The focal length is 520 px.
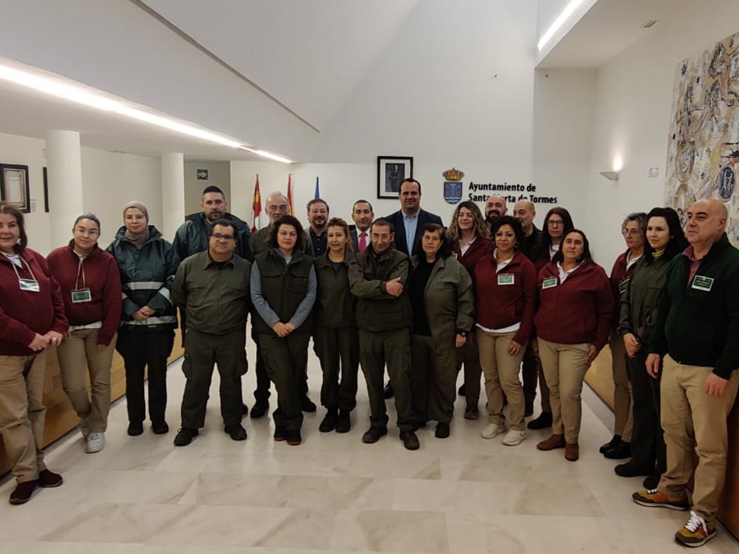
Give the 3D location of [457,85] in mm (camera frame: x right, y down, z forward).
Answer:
(1339, -2915, 7981)

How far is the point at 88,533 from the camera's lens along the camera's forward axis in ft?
8.48

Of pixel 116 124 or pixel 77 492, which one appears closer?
pixel 77 492

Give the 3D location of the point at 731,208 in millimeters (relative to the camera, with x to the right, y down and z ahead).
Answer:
(2869, -547, 4185)

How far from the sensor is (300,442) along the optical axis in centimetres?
359

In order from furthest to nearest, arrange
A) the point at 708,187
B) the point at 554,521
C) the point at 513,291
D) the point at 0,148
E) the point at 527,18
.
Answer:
1. the point at 527,18
2. the point at 0,148
3. the point at 708,187
4. the point at 513,291
5. the point at 554,521

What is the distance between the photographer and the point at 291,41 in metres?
4.25

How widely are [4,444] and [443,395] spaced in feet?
9.00

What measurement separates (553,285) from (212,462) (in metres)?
2.45

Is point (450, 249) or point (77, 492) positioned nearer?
point (77, 492)

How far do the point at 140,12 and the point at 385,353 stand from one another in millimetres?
2433

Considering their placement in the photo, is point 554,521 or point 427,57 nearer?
point 554,521

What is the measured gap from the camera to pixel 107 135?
4890 mm

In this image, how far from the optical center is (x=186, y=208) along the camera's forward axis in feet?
31.8

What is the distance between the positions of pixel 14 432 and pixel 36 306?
2.28 ft

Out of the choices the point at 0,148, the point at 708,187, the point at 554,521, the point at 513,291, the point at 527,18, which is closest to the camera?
the point at 554,521

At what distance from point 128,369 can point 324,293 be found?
1477mm

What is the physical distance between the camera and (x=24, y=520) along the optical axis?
2.68 meters

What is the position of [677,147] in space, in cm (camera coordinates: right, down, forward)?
(303, -128, 519)

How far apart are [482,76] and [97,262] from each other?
6476 mm

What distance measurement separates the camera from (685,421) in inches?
106

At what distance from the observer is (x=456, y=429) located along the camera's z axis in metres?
3.85

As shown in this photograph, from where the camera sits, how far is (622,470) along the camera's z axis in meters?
3.21
